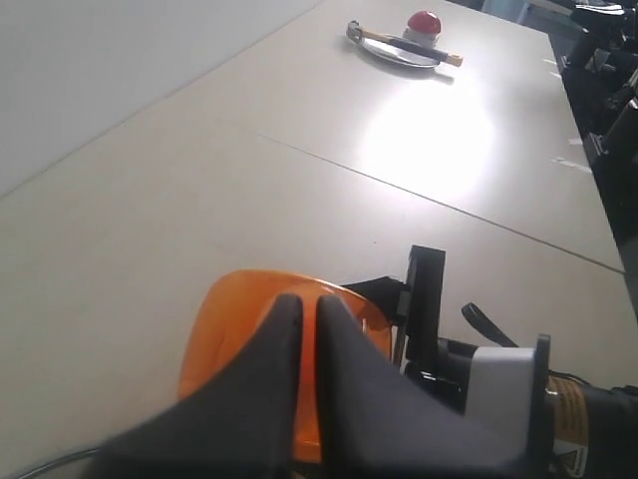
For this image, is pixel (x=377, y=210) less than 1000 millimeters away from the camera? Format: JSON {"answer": true}
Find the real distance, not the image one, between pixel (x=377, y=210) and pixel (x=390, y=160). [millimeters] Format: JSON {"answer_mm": 129}
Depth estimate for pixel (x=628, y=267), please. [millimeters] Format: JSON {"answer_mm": 651}
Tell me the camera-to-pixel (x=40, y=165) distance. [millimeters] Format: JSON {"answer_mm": 528}
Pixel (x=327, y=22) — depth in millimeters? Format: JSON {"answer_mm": 1141}
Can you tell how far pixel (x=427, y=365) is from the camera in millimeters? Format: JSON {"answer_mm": 262}
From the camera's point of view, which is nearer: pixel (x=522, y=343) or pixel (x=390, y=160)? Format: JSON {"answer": "pixel (x=522, y=343)"}
